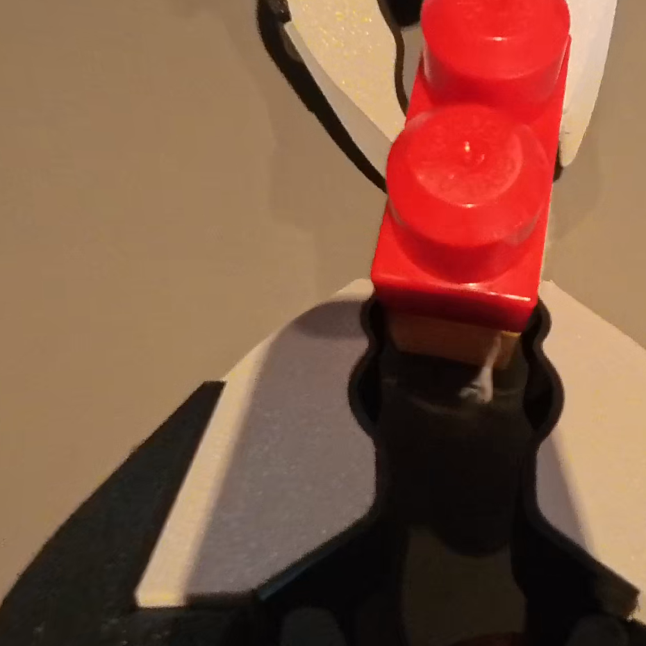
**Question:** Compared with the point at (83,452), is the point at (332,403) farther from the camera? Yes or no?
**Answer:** no

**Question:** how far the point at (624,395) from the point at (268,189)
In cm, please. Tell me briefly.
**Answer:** Somewhere around 12.8cm.

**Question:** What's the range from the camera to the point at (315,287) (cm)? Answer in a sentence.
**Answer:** The depth is 16.9cm.

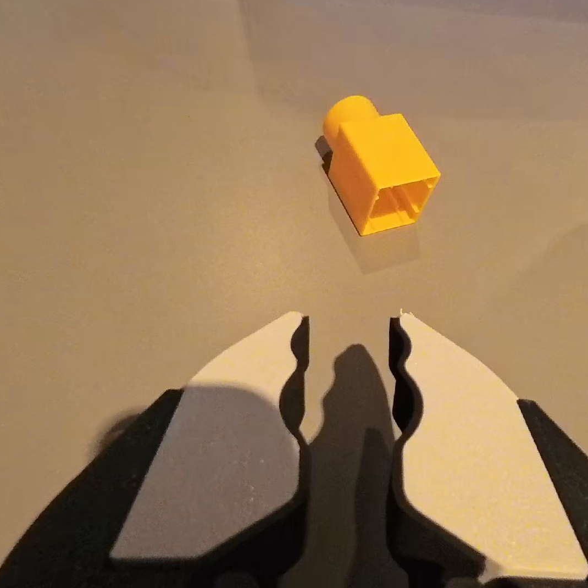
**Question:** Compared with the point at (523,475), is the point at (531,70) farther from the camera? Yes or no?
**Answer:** yes

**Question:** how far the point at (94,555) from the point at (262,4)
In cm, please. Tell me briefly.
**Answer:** Somewhere around 30.5cm.

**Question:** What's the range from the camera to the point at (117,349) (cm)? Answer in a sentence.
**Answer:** The depth is 16.9cm.

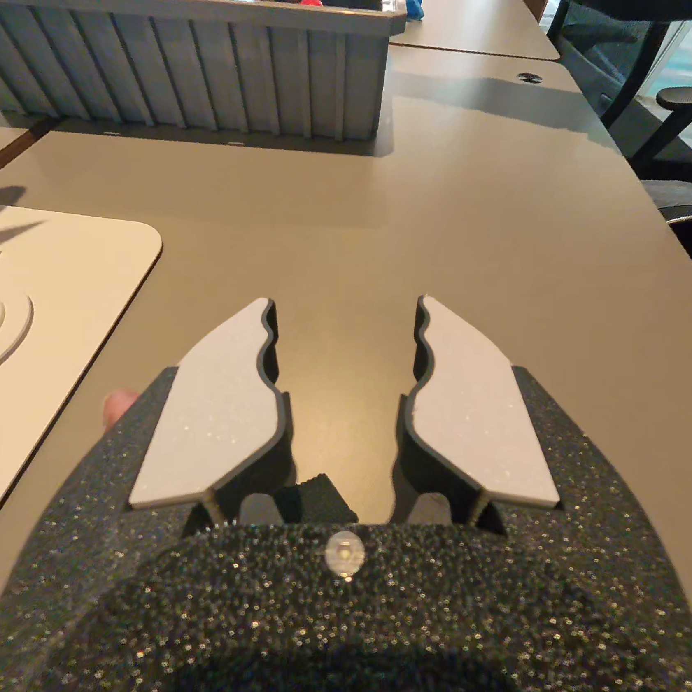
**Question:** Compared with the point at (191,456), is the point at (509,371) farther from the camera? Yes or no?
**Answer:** yes

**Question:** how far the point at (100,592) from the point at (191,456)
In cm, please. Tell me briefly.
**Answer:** Somewhere around 2.3cm.

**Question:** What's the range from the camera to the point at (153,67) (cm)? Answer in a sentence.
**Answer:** The depth is 28.7cm.

